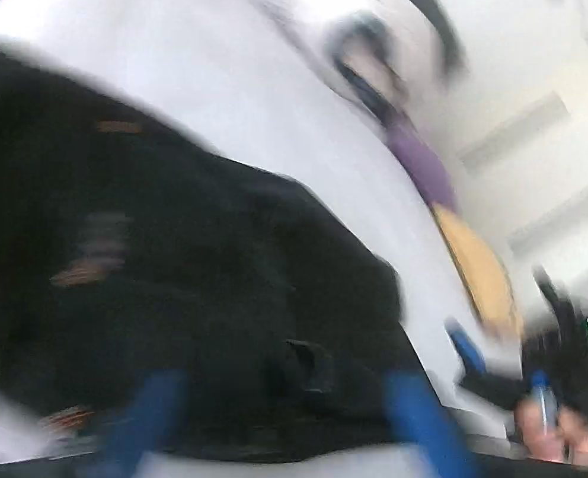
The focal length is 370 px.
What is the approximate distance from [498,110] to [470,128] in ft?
0.962

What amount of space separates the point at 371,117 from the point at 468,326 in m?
0.717

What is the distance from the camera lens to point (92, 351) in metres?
0.145

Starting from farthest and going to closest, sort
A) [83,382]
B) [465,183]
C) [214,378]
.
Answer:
1. [465,183]
2. [214,378]
3. [83,382]

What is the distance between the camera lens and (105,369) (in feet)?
0.477

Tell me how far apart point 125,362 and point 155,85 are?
0.283m

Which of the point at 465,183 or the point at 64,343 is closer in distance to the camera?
the point at 64,343

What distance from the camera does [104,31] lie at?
1.017ft

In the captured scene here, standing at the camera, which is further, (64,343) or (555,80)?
(555,80)

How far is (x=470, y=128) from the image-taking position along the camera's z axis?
2578mm

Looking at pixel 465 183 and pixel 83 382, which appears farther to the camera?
pixel 465 183

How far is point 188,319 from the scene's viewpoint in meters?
0.195

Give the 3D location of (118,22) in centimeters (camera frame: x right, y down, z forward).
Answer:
(-20.0, -26.1, 34.0)

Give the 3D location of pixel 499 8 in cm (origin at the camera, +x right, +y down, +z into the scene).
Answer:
(130.8, -153.1, 173.0)

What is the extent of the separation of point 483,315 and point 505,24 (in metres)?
2.089

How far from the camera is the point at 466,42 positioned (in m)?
1.965

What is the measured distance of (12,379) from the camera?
0.360 ft

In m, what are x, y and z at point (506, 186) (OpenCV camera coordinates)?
(1.730, -0.474, 2.619)

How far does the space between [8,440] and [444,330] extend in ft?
2.189

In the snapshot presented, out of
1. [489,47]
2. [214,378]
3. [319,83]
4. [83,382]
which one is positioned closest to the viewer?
[83,382]

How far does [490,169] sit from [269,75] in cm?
263.0

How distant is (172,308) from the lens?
19.2 centimetres

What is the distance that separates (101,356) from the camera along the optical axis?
0.147 meters
